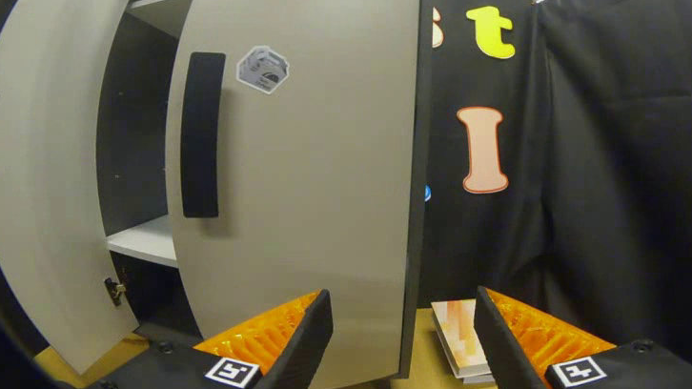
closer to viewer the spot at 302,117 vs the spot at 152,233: spot at 302,117
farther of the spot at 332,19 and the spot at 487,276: spot at 487,276
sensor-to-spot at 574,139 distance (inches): 31
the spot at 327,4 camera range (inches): 9
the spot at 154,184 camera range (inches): 23
